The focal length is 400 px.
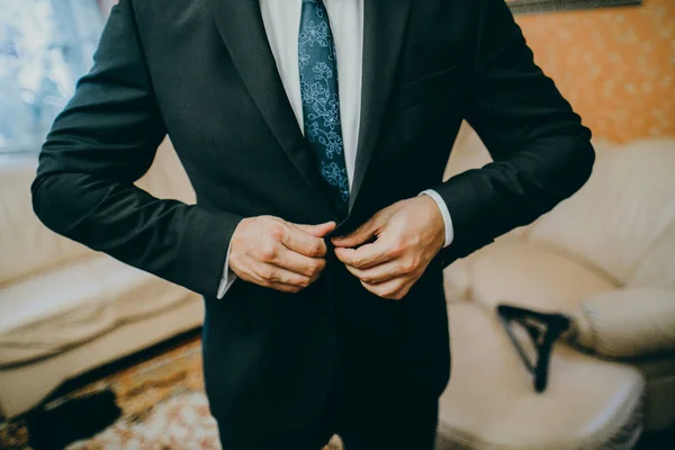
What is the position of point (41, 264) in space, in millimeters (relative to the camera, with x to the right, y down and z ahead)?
(-1641, 221, 2229)

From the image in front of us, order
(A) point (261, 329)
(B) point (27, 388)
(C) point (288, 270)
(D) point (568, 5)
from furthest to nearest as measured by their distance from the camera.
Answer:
(D) point (568, 5)
(B) point (27, 388)
(A) point (261, 329)
(C) point (288, 270)

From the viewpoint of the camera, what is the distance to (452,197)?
637 millimetres

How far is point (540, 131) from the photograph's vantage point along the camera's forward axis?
0.67 m

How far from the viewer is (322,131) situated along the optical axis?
2.00 ft

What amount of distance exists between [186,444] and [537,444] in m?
1.37

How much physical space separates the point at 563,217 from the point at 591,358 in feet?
3.07

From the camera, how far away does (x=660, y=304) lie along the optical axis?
4.41 ft

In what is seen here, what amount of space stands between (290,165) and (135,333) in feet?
6.17

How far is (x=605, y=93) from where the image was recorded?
2.17 meters

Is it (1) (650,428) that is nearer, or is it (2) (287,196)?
(2) (287,196)

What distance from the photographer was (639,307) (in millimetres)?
1342

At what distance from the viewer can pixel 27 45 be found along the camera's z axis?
2.41m

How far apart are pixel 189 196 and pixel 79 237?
2.17 m

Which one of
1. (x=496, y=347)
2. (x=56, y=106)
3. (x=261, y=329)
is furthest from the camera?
(x=56, y=106)

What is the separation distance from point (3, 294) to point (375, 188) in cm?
223

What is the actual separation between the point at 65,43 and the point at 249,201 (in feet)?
8.91

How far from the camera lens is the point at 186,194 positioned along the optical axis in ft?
8.77

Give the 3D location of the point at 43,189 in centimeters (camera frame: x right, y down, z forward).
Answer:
(-42, -5, 58)

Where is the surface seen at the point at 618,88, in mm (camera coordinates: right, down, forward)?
(1472, -717, 2111)

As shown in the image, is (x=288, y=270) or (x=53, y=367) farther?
(x=53, y=367)

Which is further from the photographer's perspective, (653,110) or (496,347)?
(653,110)

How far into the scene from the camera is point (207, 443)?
1.70 metres
